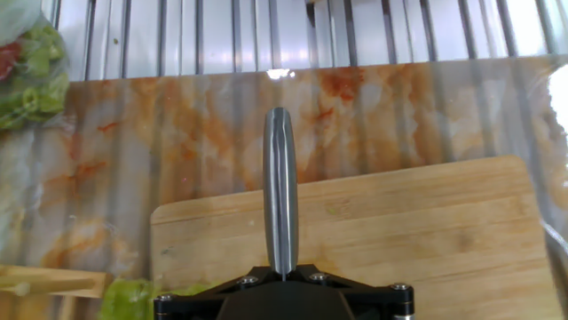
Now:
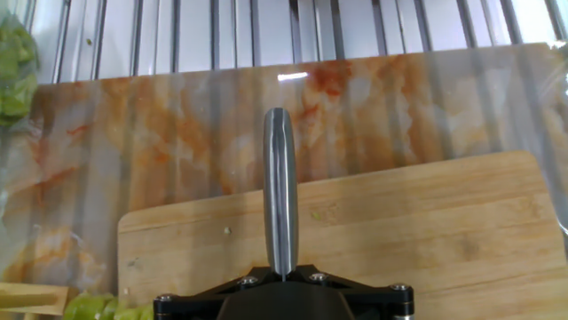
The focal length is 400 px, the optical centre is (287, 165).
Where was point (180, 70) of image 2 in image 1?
[204, 72]
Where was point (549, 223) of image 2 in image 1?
[533, 220]
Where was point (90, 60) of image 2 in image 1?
[118, 58]
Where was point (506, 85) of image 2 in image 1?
[501, 95]
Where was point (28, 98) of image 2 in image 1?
[62, 95]
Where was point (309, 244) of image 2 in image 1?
[324, 236]
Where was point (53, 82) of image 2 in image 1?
[82, 79]
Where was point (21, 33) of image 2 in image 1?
[50, 31]
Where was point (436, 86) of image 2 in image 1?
[439, 94]
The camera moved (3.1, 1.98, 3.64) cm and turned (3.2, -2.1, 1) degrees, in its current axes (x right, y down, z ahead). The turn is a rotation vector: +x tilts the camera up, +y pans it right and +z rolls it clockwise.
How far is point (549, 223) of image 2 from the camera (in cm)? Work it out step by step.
In image 1: (533, 220)
Lens distortion: small
With the camera's turn undone = (533, 220) rotated by (-3.2, 2.1, -1) degrees = (557, 240)
Parallax in y = 240 − 223 = 17 px
Pixels from centre = 240 − 165 = 75 px
Depth = (focal length × move down − pixels from centre × move ahead) / parallax = (400 × 1.98 − 75 × 3.64) / 17 = (792 − 273) / 17 = 519 / 17 = 30.5 cm
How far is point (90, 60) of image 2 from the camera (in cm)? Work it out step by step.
In image 1: (118, 58)
Lens distortion: small
With the camera's turn undone = (118, 58) rotated by (-3.2, 2.1, -1) degrees = (135, 86)
Parallax in x = 135 − 90 = 45 px
Pixels from centre = 135 − 287 = -152 px
Depth = (focal length × move right − pixels from centre × move ahead) / parallax = (400 × 3.1 − (-152) × 3.64) / 45 = (1240 − (-553.28)) / 45 = 1793.28 / 45 = 39.9 cm
